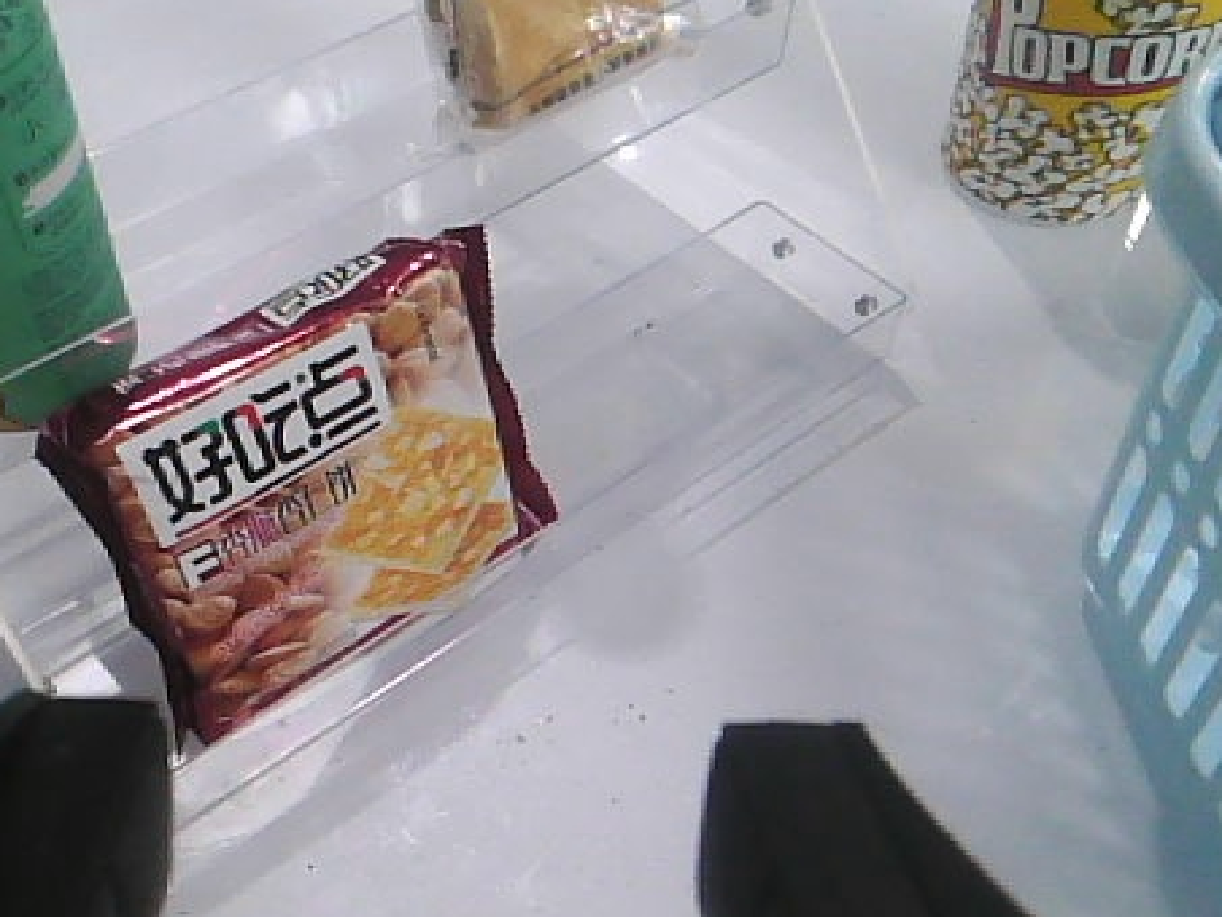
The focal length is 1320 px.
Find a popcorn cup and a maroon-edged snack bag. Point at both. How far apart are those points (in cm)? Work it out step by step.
Popcorn cup: pixel (1104, 6), depth ≈ 49.5 cm
Maroon-edged snack bag: pixel (300, 484), depth ≈ 38.4 cm
Difference in the image plane ≈ 33.7 cm
Depth difference = 49.5 - 38.4 = 11.1 cm
Distance = √(difference in the image plane² + depth difference²) = √(33.7² + 11.1²) = 35.5 cm
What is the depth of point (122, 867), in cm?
10.0
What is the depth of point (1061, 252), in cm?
56.9
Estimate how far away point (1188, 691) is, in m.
0.39
